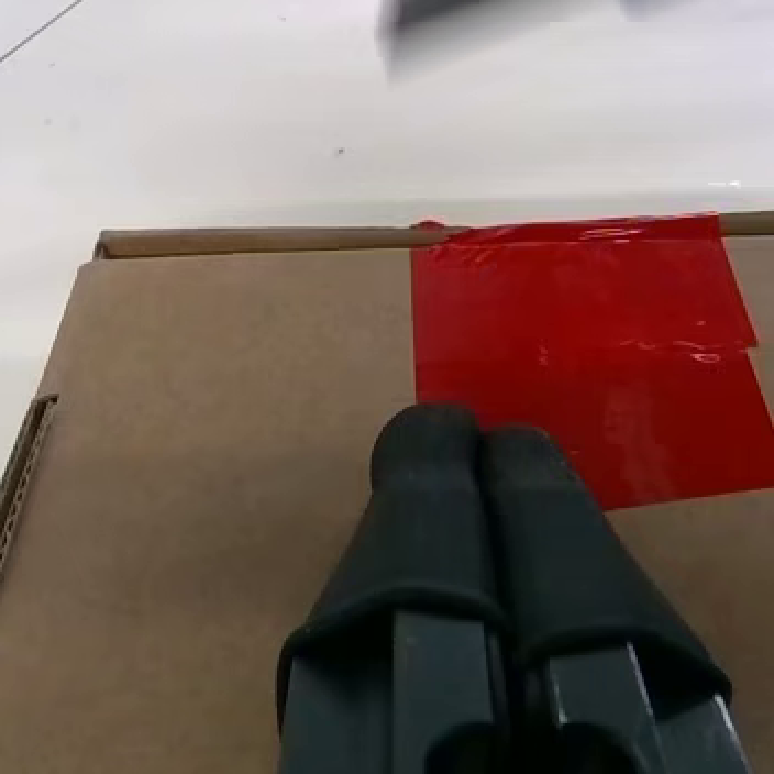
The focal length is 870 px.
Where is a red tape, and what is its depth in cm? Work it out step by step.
Pixel: (601, 333)
Endpoints: (416, 378), (747, 352)
Span in pixels = √((747 - 416)² + (378 - 352)²) = 332 px
Real span ≈ 4.5 cm
Distance from the camera = focal length · real span / span in pixels = 870 · 4.5 / 332 = 11.8 cm
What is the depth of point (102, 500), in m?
0.107
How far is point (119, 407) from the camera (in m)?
0.116
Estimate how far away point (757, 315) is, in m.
0.120
